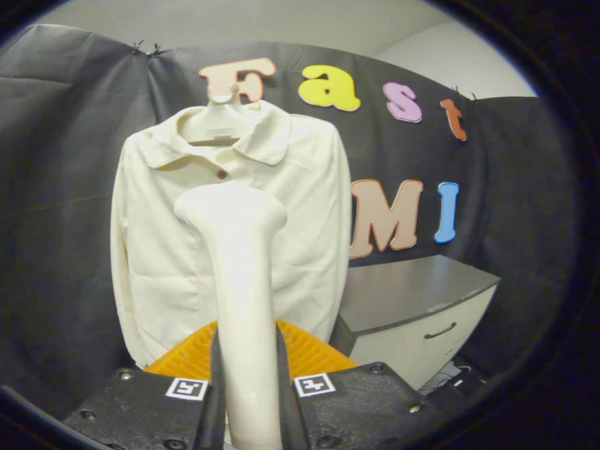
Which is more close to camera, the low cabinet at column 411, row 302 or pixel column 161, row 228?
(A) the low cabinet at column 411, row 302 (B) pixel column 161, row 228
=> B
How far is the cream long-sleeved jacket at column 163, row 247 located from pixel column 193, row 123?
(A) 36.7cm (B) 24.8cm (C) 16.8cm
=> B
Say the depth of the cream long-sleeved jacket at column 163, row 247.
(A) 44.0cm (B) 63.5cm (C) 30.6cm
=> C
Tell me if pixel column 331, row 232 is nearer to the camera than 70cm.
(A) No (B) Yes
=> B
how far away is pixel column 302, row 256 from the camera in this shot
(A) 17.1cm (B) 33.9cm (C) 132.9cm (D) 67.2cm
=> B
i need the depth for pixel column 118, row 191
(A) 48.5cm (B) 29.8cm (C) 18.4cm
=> B
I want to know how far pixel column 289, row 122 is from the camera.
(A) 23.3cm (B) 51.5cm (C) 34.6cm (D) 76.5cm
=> C
